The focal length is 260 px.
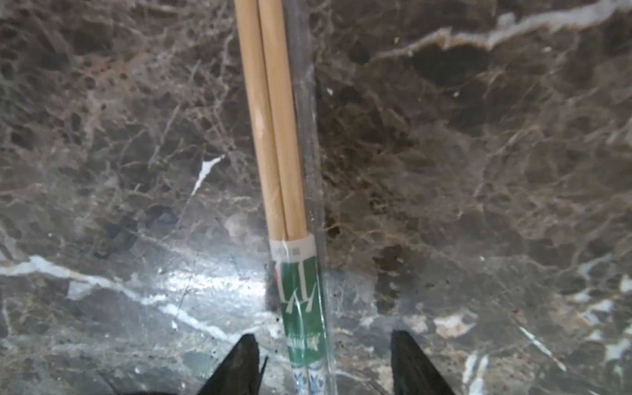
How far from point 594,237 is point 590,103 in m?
0.044

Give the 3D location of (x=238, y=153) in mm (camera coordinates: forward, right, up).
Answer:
(90, -26, 14)

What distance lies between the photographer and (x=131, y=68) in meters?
0.084

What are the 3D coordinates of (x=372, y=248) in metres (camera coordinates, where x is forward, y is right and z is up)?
(0.096, 0.022, -0.018)

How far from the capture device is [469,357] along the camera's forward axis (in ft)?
0.351

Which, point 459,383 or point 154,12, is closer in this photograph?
point 154,12

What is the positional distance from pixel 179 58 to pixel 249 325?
0.096 metres

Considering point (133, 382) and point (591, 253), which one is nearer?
point (591, 253)

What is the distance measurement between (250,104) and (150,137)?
0.123ft

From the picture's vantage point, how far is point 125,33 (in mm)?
82

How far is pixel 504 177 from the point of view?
85 millimetres

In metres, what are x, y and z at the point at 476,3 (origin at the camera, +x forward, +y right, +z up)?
(0.072, 0.045, 0.051)

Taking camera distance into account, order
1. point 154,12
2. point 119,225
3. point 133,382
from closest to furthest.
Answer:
point 154,12, point 119,225, point 133,382

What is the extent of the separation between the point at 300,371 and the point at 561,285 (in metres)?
0.106

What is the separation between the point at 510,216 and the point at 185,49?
0.391 feet

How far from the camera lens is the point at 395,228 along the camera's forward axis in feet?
0.305

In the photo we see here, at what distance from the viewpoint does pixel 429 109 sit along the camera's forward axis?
3.18 inches

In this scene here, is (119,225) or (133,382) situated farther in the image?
(133,382)

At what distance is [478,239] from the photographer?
0.301 ft

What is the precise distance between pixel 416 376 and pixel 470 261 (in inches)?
1.77

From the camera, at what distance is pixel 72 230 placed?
0.104 meters

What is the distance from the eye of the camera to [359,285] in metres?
0.101

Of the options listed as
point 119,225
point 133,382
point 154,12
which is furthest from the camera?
point 133,382
